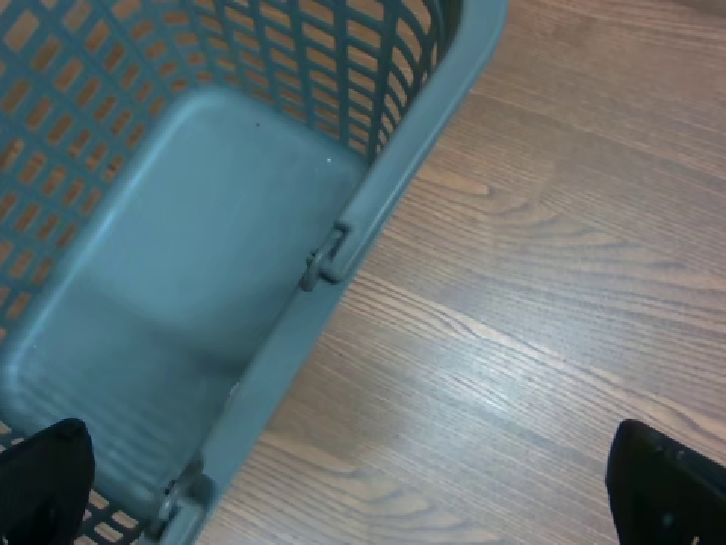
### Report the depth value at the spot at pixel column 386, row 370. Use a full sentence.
In camera coordinates, the spot at pixel column 386, row 370 has a depth of 44.4 cm.

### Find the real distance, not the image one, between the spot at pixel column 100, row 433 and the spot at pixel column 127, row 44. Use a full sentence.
The distance separating the spot at pixel column 100, row 433 and the spot at pixel column 127, row 44 is roughly 32.8 cm.

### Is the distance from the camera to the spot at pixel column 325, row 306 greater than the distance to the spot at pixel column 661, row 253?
Nope

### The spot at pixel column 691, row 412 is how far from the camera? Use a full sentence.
The camera depth at the spot at pixel column 691, row 412 is 42.8 cm.

